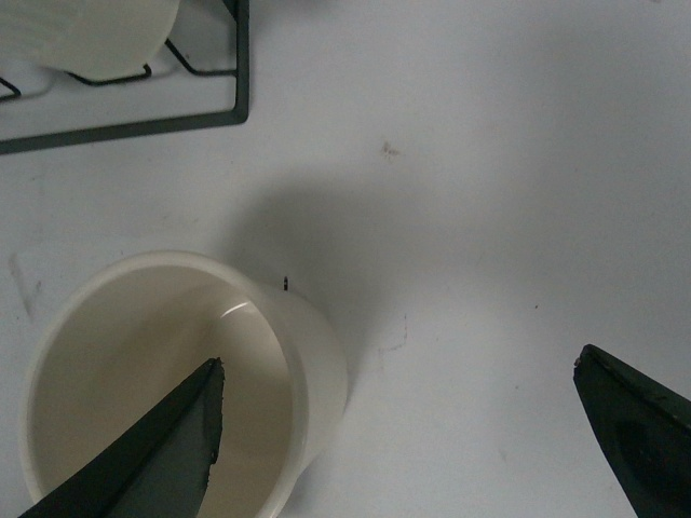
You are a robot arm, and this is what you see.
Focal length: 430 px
fingertip plane to the cup at <221, 318> - 99 millimeters
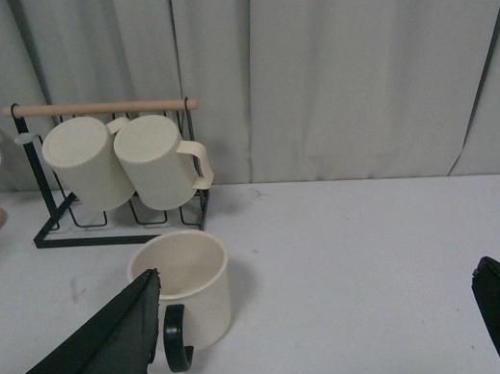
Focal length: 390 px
fingertip plane to the cup at <188, 257> - 238 millimeters
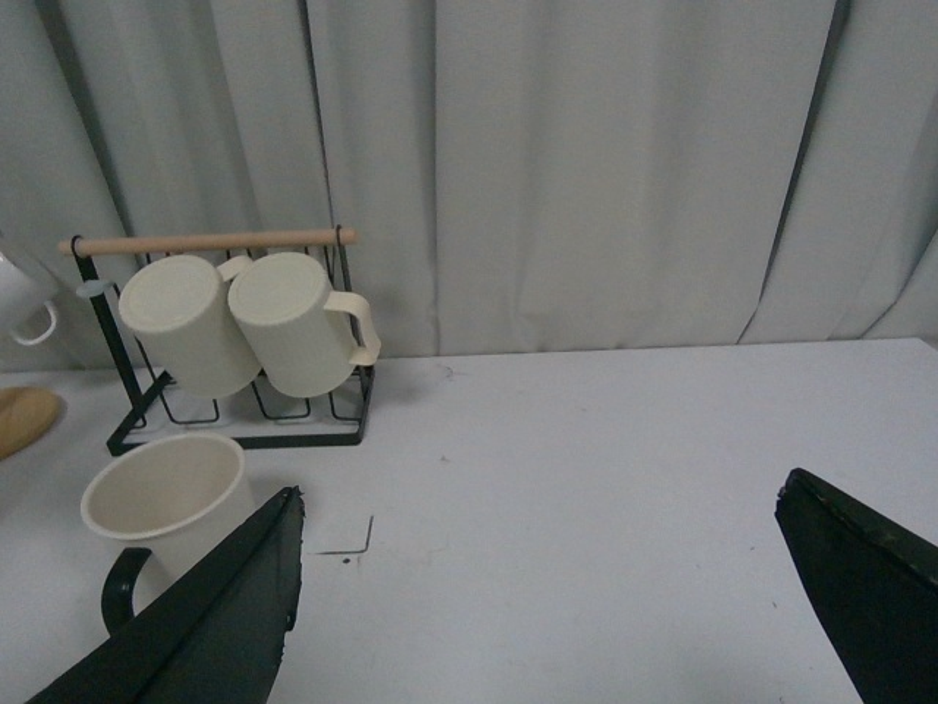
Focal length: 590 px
fingertip plane to the cup at <290, 316> - 299 millimeters
